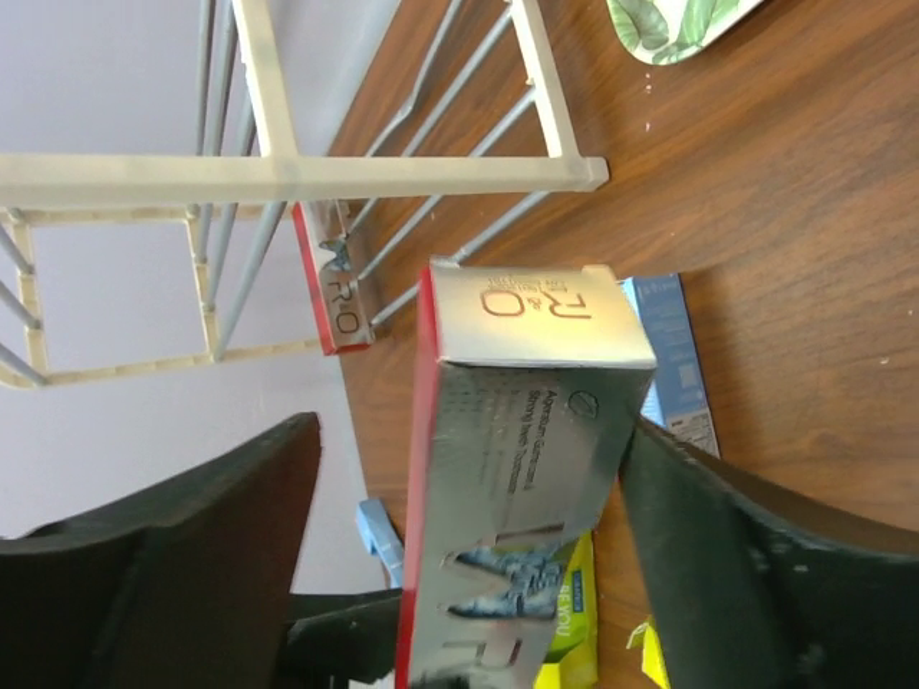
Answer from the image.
A hand reaching in from which edge of the photo is more likely to knock the shiny bar at (273, 214), left or right?

left

Would taping a card over the left half of the image leave the shiny bar at (273, 214) mostly uncovered?

no

